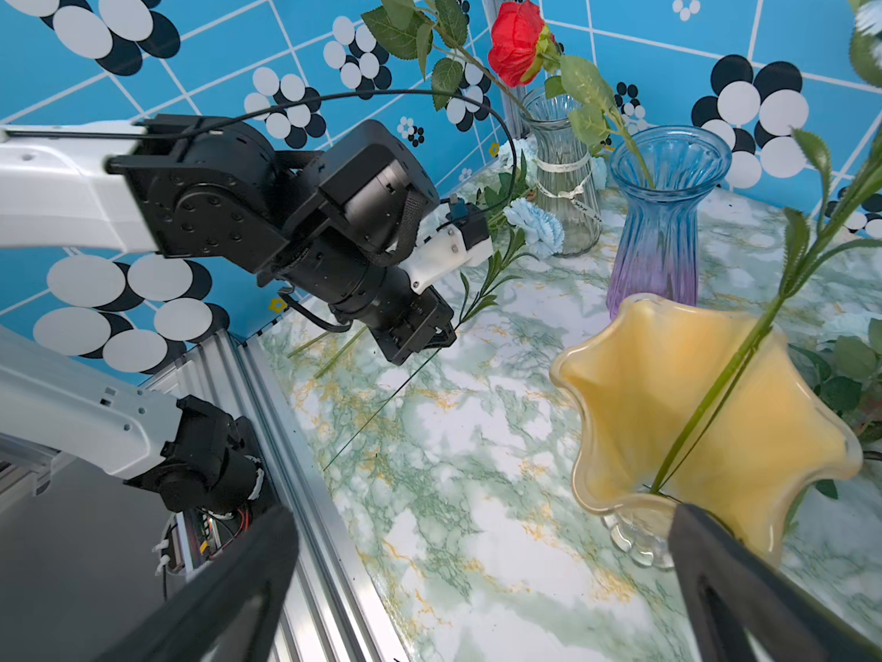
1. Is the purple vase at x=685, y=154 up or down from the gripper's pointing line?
Up.
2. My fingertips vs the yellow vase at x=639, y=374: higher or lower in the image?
Lower.
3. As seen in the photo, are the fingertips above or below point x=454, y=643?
Above.
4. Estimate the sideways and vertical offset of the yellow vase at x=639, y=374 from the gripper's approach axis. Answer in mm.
114 millimeters right / 75 millimeters down.
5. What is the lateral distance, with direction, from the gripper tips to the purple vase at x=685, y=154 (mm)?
197 millimeters right.
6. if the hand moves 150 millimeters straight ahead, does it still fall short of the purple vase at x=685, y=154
Yep.
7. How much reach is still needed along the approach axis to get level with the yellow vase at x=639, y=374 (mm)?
163 millimeters.
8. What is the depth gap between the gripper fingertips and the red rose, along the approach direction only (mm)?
413 millimeters.
